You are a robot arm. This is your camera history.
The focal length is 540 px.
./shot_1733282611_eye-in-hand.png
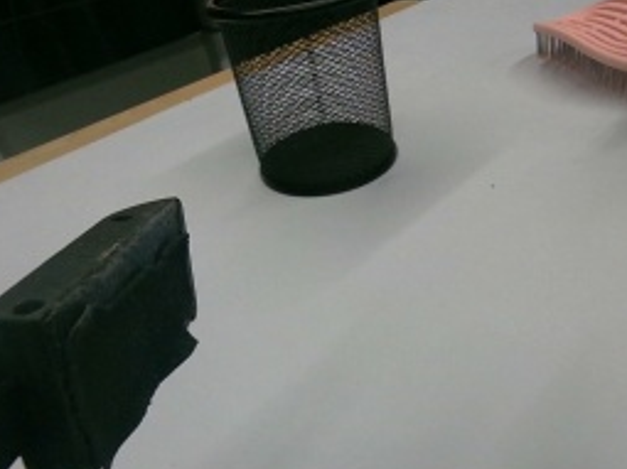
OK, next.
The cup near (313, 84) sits 264mm from the camera.
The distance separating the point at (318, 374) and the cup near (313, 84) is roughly 142mm.
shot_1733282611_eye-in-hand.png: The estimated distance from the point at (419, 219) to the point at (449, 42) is 286mm.
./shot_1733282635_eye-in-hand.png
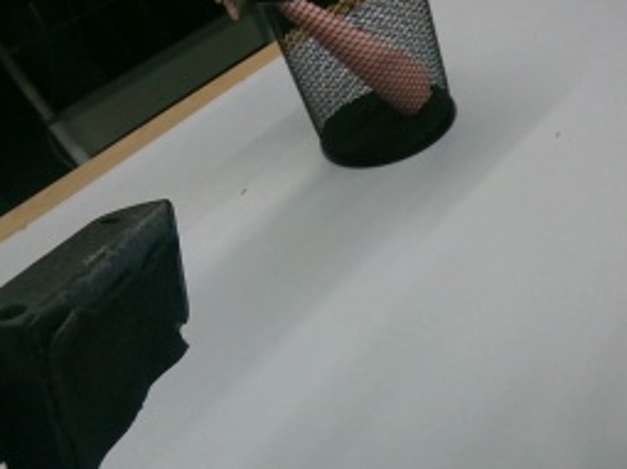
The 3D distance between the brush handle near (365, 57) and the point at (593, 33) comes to 168mm.
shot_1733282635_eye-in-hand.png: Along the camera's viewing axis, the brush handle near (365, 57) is 256mm out.
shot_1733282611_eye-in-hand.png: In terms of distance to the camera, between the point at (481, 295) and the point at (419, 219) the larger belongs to the point at (419, 219).
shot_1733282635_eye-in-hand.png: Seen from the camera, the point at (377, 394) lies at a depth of 184mm.
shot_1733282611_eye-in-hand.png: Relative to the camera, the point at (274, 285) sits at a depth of 241mm.
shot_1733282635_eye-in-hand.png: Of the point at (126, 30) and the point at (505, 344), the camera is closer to the point at (505, 344).
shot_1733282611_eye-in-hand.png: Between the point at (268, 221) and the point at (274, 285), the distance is 54mm.
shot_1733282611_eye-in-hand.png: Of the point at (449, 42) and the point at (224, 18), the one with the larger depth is the point at (449, 42).
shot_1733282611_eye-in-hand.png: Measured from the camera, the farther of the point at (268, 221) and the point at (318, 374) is the point at (268, 221).
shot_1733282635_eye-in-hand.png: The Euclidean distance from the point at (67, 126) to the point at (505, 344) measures 1675mm.
